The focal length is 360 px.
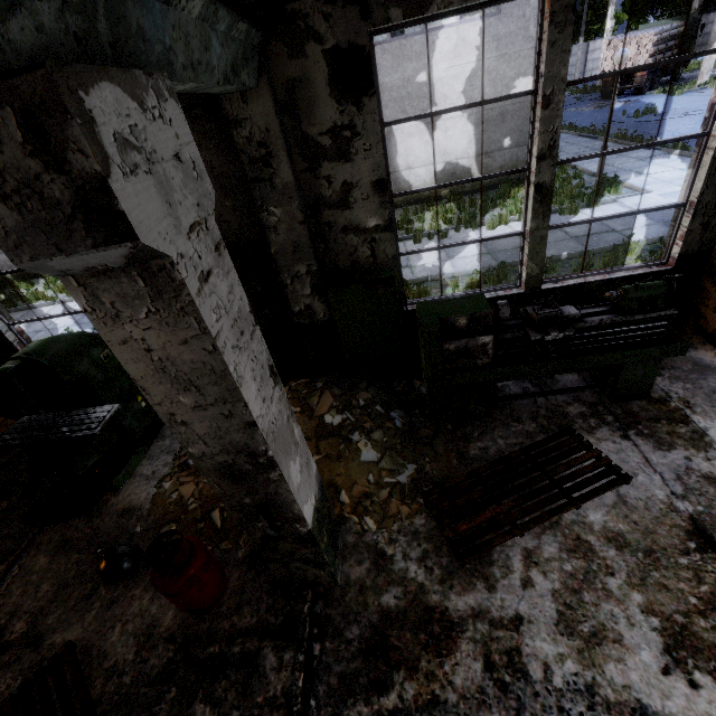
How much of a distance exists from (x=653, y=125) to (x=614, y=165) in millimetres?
7302

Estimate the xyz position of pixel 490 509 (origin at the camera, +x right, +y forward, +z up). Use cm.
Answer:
(135, 364, -154)

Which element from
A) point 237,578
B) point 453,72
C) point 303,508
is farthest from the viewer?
point 453,72

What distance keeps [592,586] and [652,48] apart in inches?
1365

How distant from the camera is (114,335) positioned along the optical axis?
1.76 meters

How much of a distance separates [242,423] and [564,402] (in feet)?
14.0

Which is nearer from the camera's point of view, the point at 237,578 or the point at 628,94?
the point at 237,578

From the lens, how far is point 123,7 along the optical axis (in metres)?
1.51

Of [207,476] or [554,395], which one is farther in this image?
[554,395]

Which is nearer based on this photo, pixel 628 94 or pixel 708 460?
pixel 708 460

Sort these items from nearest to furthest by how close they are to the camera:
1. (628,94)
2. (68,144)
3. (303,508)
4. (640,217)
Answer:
(68,144) → (303,508) → (640,217) → (628,94)

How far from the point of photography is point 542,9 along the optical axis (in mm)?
3500

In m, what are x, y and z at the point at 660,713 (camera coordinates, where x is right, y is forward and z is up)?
(2.04, 2.42, -2.40)

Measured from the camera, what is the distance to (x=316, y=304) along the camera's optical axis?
505cm

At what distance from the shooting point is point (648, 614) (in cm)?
284

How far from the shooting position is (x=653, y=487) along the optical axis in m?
3.61

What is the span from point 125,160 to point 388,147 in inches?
529

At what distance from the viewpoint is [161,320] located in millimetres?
1707

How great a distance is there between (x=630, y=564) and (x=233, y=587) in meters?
3.70

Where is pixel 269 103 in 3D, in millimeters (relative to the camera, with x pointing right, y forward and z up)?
(-915, 3682, 2617)

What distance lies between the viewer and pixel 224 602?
3.51 m

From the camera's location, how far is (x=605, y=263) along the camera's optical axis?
284 inches

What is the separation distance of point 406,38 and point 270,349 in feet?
37.4
